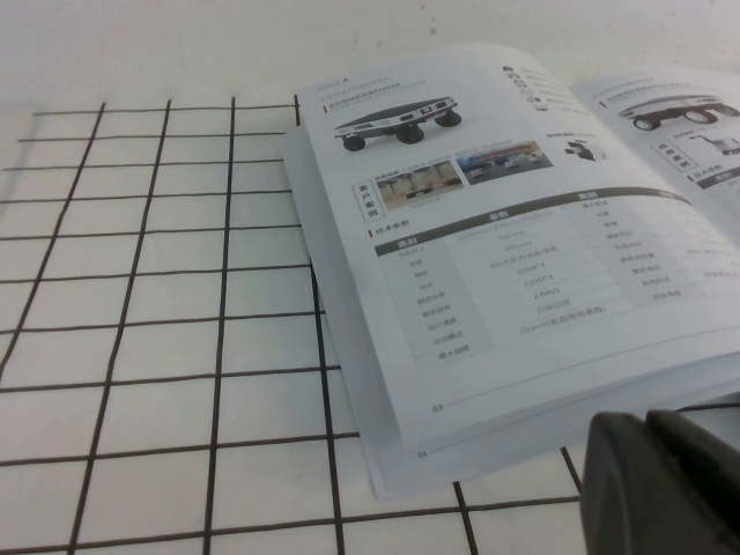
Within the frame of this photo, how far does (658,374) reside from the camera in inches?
10.61

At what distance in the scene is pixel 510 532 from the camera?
0.887 ft

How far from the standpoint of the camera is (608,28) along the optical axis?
0.583 meters

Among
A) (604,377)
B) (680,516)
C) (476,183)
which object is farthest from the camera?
(476,183)

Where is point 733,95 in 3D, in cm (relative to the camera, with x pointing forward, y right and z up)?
(50.0, 26.2, 13.6)

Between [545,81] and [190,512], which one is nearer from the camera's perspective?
[190,512]

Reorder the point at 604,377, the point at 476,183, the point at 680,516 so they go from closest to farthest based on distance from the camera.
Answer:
1. the point at 680,516
2. the point at 604,377
3. the point at 476,183

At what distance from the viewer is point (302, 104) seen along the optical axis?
47.6 cm

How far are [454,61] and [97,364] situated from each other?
0.981ft

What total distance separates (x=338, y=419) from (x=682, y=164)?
268mm

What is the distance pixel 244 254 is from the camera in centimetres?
40.6

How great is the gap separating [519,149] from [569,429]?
0.551 feet

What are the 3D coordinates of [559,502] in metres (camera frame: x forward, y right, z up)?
(0.281, 0.077, -0.086)

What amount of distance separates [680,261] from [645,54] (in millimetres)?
361

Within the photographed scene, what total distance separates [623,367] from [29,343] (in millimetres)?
279

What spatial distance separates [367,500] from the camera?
28.2cm

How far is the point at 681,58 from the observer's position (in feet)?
1.992

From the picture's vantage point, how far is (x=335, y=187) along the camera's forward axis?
397 millimetres

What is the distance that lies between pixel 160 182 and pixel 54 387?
181 millimetres

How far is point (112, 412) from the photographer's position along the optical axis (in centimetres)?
31.8

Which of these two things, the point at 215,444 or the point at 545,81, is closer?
the point at 215,444

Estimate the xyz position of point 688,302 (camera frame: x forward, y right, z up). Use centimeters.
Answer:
(29.0, 13.3, -0.7)

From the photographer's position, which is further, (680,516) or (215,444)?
(215,444)
